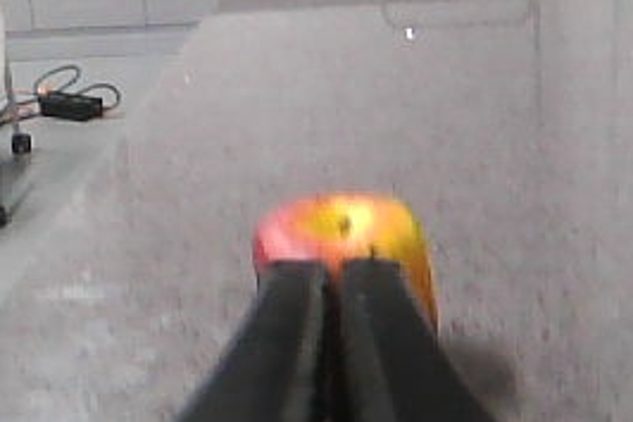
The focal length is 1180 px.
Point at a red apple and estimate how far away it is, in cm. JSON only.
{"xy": [331, 230], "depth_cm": 43.4}
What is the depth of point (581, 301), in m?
0.500
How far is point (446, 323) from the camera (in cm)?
48.8
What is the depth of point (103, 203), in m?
0.646
